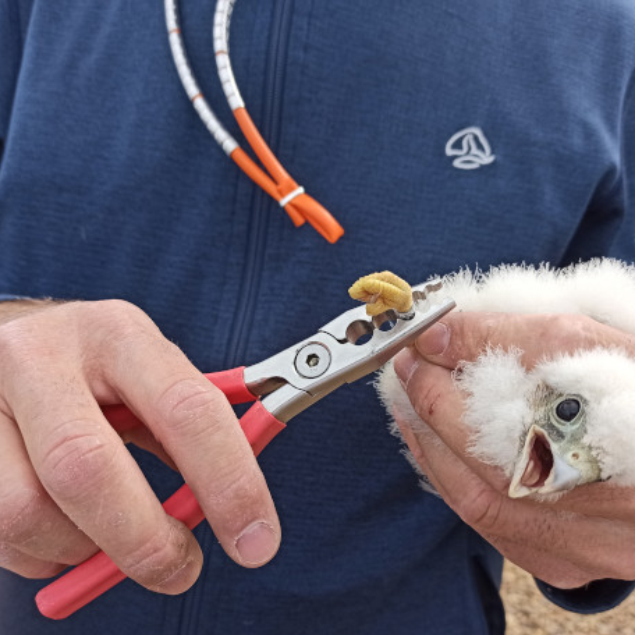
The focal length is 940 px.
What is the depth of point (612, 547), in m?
0.296
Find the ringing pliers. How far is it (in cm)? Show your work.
Position in the image: (266, 412)
Opposite edges: (36, 600), (437, 283)
Size in pixels = sqrt((437 - 36)**2 + (600 - 283)**2) = 511 px
True size ~ 16.0 cm
Depth = focal length * true size / size in pixels = 940 * 16.0 / 511 = 29.4 cm
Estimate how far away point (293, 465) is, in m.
0.388
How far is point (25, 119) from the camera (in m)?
0.392
